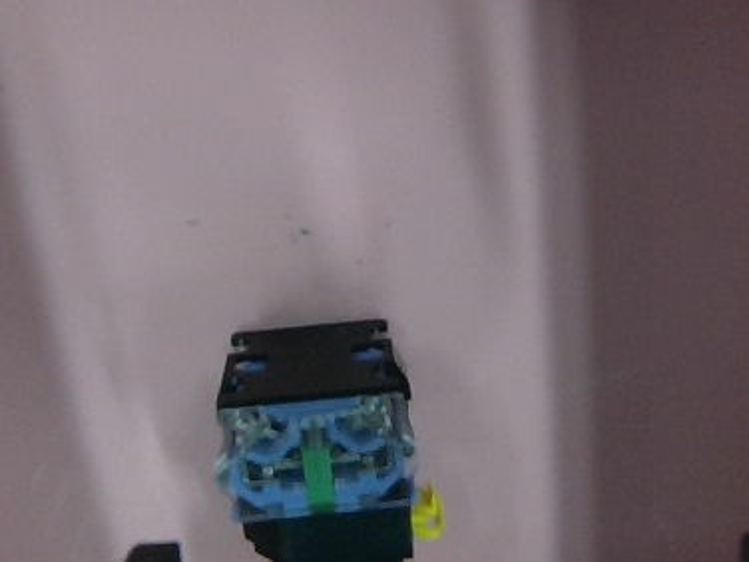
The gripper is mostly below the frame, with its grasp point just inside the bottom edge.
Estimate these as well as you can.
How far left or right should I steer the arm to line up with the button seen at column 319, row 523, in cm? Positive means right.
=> -2.4
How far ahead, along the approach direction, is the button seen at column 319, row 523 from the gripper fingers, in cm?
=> 0.9
